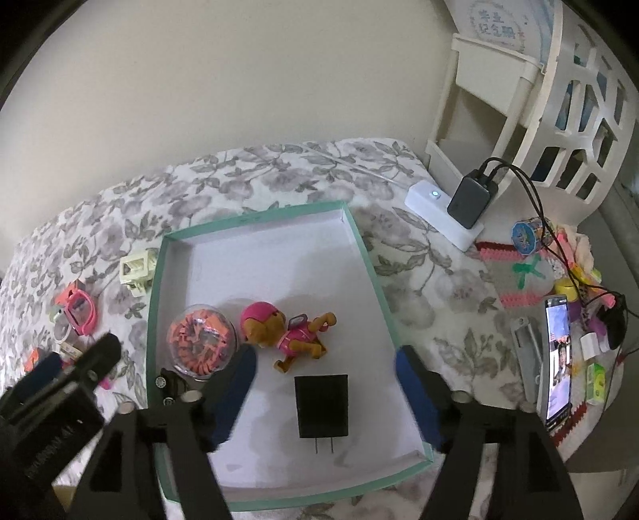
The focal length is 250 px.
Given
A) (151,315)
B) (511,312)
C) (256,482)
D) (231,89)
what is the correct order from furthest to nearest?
(231,89)
(511,312)
(151,315)
(256,482)

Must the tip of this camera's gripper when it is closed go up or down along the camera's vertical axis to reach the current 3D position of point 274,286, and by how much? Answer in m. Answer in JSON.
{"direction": "up", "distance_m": 0.032}

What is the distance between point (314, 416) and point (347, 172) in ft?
1.138

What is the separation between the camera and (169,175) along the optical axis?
1.234ft

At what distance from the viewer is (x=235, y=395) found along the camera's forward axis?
81 millimetres

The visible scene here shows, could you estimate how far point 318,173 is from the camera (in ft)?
1.204

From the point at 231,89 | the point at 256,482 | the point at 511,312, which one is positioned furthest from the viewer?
the point at 231,89

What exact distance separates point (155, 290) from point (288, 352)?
0.535 feet

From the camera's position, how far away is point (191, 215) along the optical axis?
31.7 cm

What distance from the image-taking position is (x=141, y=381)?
0.196 m

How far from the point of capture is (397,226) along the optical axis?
311 millimetres

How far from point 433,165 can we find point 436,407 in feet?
1.830

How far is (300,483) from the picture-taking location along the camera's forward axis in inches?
6.28

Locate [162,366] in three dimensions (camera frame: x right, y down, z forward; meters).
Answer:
(-0.163, 0.085, 0.200)

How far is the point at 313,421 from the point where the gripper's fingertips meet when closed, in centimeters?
8.1

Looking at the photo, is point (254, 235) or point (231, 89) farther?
point (231, 89)

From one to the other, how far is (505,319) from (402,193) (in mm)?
236

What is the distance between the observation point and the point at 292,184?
35.0cm

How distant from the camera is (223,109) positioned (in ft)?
1.146

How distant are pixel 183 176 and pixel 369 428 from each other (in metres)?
0.478

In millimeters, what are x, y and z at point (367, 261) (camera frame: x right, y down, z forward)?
(45, -21, 247)

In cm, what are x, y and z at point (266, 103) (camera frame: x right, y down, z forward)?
(-10.6, -33.2, 36.0)

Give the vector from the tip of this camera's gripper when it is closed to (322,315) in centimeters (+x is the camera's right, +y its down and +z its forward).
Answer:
(-0.2, -0.4, 11.3)

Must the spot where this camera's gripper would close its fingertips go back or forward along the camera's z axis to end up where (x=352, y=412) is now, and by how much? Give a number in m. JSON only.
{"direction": "forward", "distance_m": 0.065}

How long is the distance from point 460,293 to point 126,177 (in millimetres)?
672

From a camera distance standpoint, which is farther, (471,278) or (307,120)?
(307,120)

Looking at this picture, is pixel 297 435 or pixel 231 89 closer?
pixel 297 435
